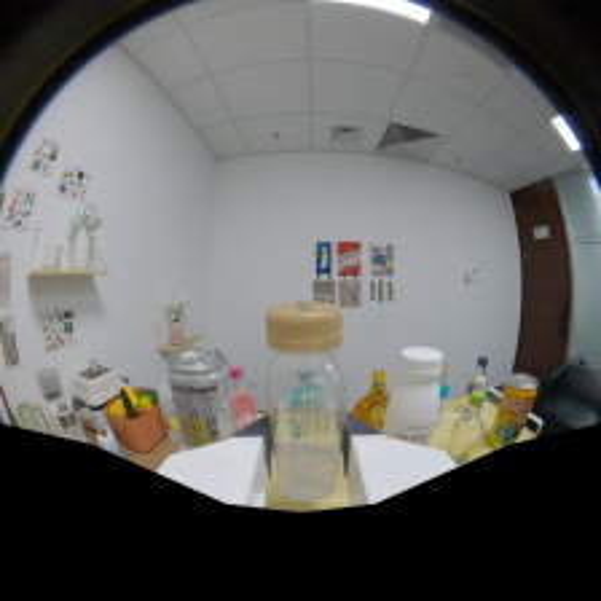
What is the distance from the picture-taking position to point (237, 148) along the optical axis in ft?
5.87

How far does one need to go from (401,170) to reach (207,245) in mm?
1985

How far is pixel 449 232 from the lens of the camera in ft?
6.26

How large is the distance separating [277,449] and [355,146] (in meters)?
2.31

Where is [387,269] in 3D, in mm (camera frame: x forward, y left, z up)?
(1963, -769, 287)

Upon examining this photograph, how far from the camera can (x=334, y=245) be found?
1.97m

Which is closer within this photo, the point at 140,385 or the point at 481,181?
the point at 140,385

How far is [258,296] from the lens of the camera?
6.640 feet

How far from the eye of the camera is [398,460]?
70 mm

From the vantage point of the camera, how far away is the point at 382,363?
6.648 ft

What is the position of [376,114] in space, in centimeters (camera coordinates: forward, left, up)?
(125.5, -57.7, 142.4)

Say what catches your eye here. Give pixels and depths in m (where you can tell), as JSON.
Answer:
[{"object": "wall shelf", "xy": [68, 272]}, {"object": "orange cup", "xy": [135, 422], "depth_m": 0.495}, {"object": "clear glass bottle", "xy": [304, 403]}, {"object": "pink bottle", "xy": [242, 395], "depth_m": 0.292}, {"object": "white jar", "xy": [417, 390], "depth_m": 0.166}, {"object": "yellow can", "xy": [513, 406]}]

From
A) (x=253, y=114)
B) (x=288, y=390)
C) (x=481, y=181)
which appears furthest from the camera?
(x=481, y=181)

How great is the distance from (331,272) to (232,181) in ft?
4.22

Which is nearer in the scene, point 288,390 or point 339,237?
point 288,390

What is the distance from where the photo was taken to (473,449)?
0.520 ft

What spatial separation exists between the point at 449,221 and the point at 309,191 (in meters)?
1.42

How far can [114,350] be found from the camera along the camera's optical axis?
0.82m
